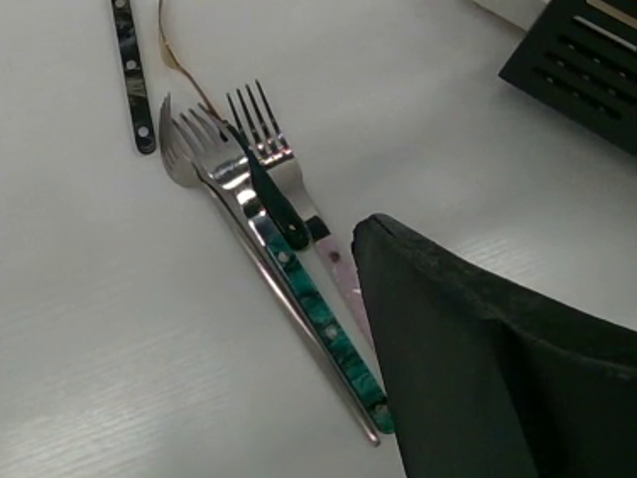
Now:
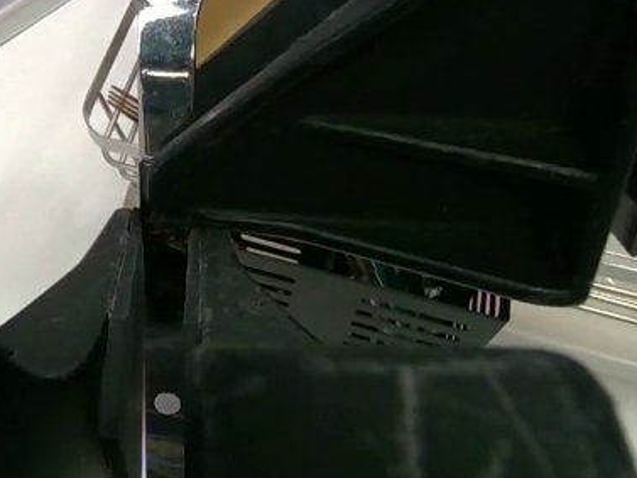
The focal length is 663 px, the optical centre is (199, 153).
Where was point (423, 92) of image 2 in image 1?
out of view
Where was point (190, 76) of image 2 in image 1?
moved
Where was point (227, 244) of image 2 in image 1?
on the gripper
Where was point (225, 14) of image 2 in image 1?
out of view
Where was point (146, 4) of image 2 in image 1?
out of view
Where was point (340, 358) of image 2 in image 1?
on the gripper
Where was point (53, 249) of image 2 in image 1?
out of view
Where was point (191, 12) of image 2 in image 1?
out of view
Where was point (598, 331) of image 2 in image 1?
out of view
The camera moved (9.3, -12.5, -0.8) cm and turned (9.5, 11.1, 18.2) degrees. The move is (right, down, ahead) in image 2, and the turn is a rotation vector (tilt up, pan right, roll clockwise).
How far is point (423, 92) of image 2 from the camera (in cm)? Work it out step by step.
Same point in image 1: out of view, so can't triangulate
Depth: about 11.5 cm
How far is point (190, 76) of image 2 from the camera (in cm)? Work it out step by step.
Same point in image 1: it moved, so can't triangulate
Depth: about 13.6 cm
